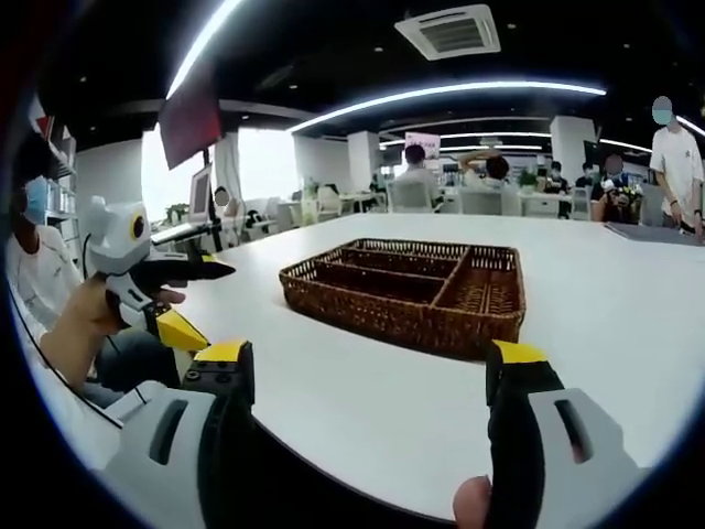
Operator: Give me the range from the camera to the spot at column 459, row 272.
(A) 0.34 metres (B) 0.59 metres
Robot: (A)
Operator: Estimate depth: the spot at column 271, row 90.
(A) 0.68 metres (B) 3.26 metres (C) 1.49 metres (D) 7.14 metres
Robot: (B)
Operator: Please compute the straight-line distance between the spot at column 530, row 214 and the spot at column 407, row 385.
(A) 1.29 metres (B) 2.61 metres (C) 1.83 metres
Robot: (B)
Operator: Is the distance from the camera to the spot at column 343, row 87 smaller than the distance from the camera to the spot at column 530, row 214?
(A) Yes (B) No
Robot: (B)
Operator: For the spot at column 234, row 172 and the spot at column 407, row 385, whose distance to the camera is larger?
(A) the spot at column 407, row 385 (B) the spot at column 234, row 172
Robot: (B)
